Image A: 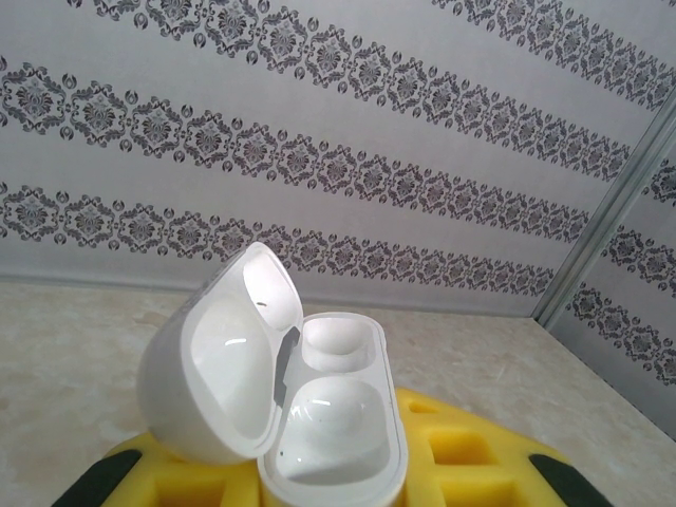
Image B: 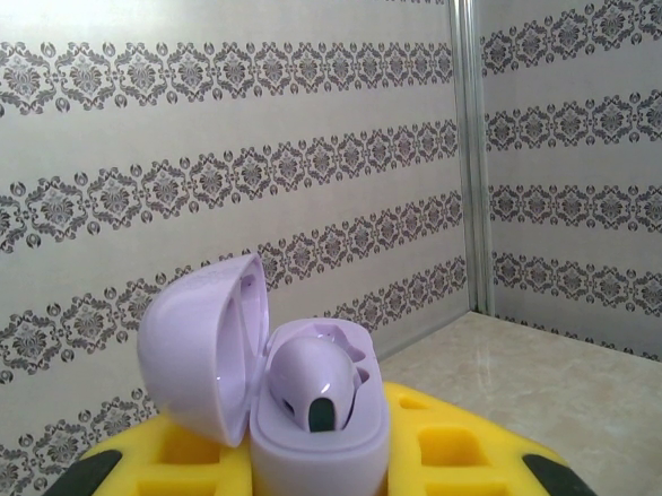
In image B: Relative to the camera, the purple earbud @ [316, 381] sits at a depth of 6.2 cm.
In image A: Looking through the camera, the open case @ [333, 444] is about 6.6 cm away.
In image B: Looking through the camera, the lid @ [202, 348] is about 6.0 cm away.
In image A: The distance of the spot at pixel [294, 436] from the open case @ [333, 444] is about 0.6 cm.
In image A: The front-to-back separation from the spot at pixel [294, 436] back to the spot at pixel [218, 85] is 42.0 cm.
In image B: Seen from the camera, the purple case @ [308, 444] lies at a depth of 5.9 cm.
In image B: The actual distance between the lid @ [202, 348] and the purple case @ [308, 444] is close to 1.9 cm.
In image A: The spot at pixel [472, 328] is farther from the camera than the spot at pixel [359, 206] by 11.2 cm.
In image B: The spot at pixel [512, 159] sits 81.1 cm from the camera.
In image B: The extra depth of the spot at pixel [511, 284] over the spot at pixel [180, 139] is 33.8 cm.
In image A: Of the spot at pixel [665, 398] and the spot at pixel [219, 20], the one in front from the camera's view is the spot at pixel [219, 20].
